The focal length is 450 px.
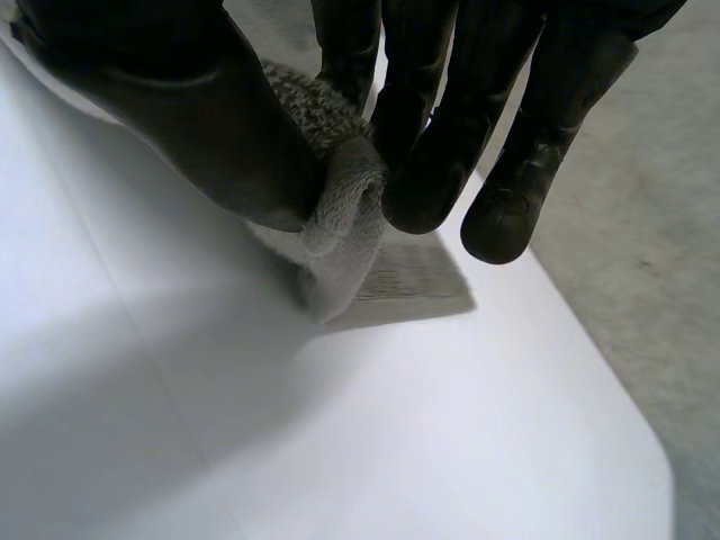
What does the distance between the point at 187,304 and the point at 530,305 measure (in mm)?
414

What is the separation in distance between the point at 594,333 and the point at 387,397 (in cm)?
43.7

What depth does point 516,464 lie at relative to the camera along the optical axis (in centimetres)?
33.8

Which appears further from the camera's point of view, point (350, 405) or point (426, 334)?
point (426, 334)

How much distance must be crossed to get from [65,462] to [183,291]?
3.65 inches

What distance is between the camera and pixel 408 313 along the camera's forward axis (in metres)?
0.351

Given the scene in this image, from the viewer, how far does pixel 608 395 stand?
1.751 feet

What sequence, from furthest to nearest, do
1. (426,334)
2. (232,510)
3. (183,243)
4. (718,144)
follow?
1. (718,144)
2. (426,334)
3. (183,243)
4. (232,510)

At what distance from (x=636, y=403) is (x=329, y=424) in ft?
1.730

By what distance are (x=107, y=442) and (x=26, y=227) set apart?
0.337 feet

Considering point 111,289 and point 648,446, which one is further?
point 648,446

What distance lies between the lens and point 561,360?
0.492m

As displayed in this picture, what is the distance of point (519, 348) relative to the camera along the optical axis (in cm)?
43.9

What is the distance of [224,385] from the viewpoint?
8.53 inches

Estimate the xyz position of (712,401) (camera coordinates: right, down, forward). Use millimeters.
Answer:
(437, 165, 538)

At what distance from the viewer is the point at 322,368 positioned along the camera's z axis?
26.4 cm

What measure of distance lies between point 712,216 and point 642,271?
94 millimetres

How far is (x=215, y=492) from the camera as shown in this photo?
18.7 centimetres

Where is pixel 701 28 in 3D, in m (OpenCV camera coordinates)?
(0.372, -0.256, 0.475)

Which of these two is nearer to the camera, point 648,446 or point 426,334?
point 426,334

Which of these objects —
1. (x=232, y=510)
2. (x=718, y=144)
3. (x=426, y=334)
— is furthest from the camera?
(x=718, y=144)

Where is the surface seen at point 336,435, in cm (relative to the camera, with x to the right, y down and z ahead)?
(-1.1, 9.4, 24.4)

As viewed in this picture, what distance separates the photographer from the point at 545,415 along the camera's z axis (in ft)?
1.319
